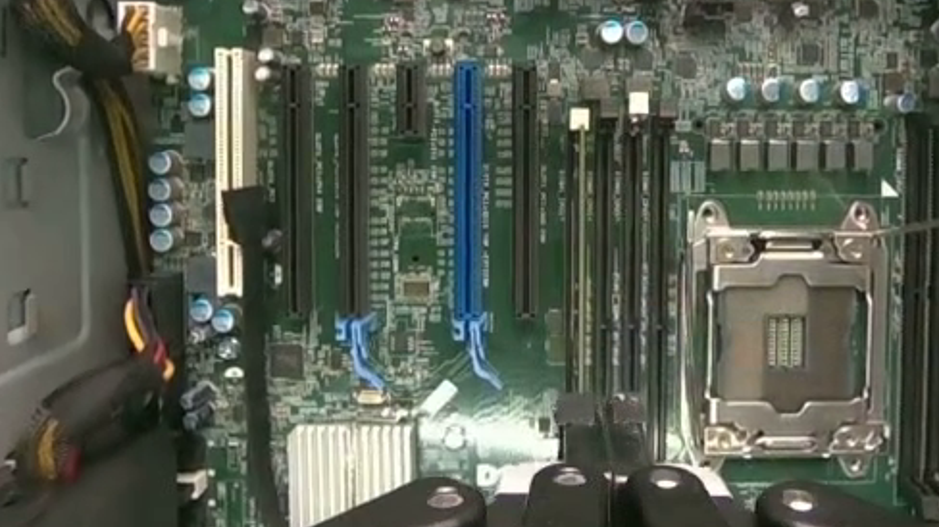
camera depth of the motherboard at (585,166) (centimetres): 27.2
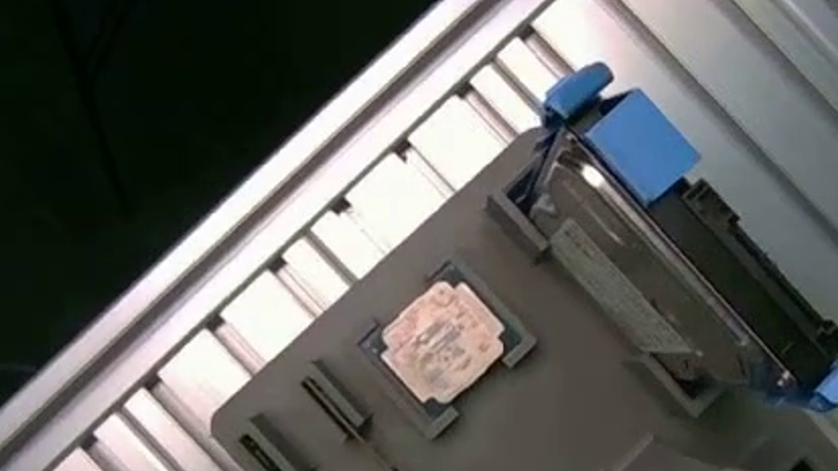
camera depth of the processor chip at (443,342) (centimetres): 35.0
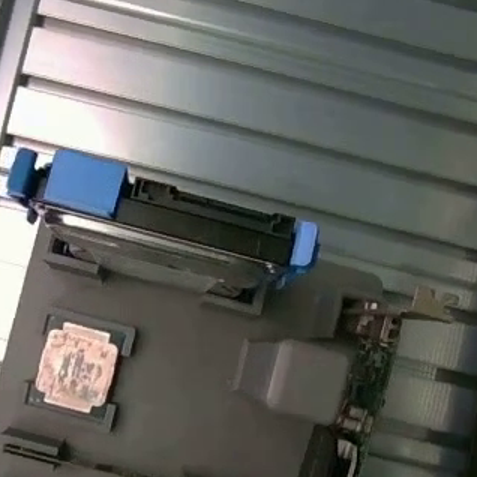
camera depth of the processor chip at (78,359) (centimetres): 34.9
